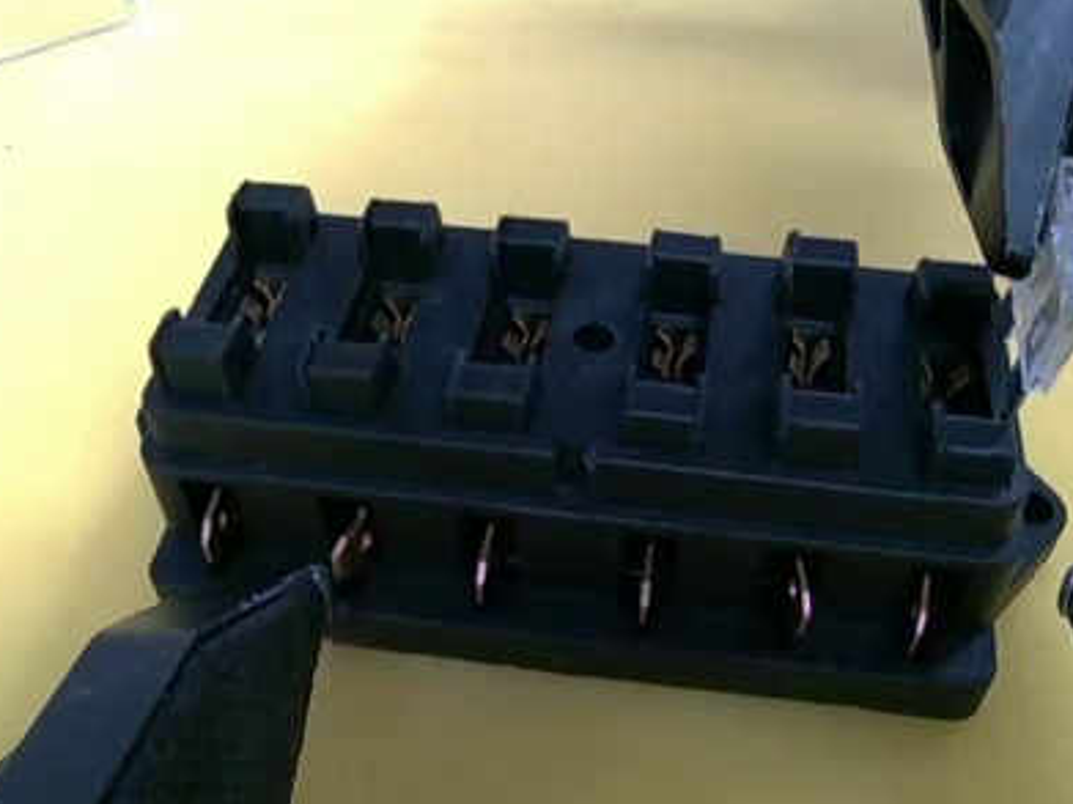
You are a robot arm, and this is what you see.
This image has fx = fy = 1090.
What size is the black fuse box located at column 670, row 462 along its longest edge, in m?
Around 0.103m long.
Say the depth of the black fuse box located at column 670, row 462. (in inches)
4.3in from the camera.
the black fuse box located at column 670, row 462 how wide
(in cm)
Best guess: 5.0cm.
